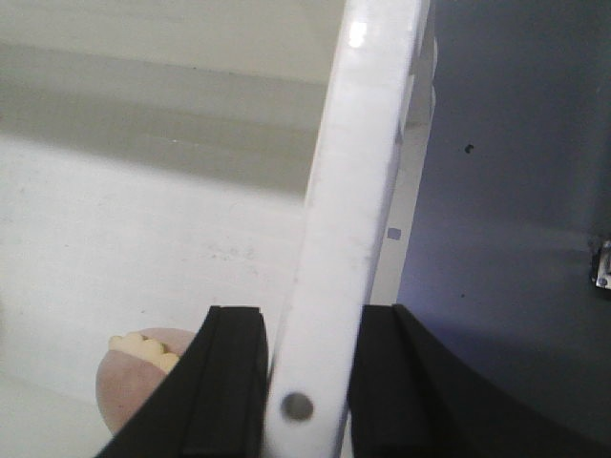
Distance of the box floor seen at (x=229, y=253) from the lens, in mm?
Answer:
approximately 327 millimetres
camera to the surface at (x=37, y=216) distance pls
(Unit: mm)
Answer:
approximately 378 millimetres
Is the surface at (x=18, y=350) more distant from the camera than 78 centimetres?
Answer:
nope
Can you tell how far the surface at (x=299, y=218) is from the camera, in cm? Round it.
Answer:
approximately 34 centimetres
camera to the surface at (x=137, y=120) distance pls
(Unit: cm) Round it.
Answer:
approximately 36 centimetres
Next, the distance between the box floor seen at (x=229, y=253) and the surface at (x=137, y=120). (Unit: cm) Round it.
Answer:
approximately 13 centimetres
